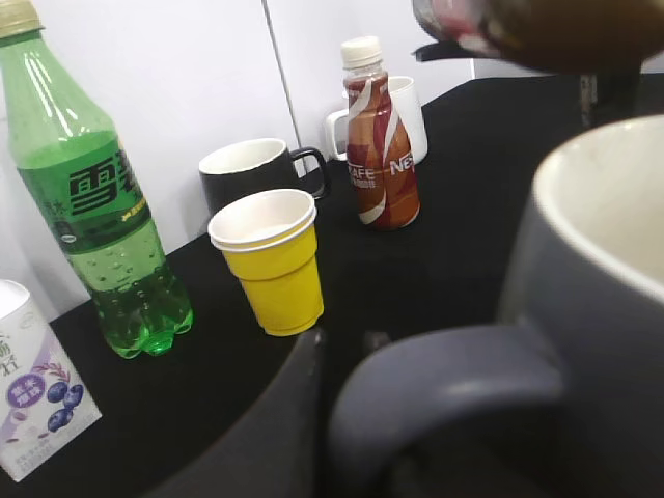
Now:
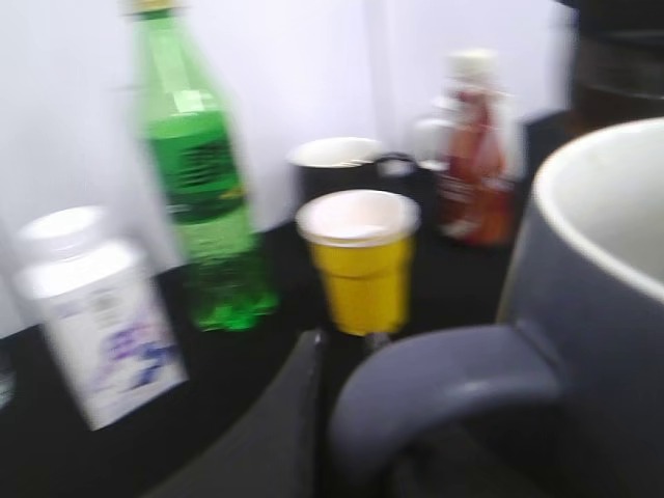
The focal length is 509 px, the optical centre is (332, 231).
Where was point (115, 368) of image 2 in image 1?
[28, 414]
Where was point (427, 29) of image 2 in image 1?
[321, 24]
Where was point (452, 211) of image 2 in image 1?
[367, 198]
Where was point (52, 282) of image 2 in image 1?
out of view
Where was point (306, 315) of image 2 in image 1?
[232, 325]
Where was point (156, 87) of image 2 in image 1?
[28, 113]
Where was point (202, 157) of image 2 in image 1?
[92, 180]
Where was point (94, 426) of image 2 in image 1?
[18, 476]
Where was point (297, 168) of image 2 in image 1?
[209, 178]
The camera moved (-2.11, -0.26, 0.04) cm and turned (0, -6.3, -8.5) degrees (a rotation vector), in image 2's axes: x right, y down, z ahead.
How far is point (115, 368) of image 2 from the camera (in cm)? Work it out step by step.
In image 1: (28, 414)
Lens distortion: small
With the camera's turn undone = (28, 414) rotated by (0, 6.3, 8.5) degrees = (78, 363)
Parallax in x = 78 - 115 = -37 px
Pixels from centre = 78 - 332 = -254 px
Depth = (focal length * move right - pixels from centre * move ahead) / parallax = (509 * (-2.11) - (-254) * 0.04) / (-37) = (-1073.99 - (-10.16)) / (-37) = -1063.83 / (-37) = 28.8 cm
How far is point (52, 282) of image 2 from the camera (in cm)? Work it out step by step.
In image 1: out of view, so can't triangulate
Estimated depth ≈ 27.0 cm
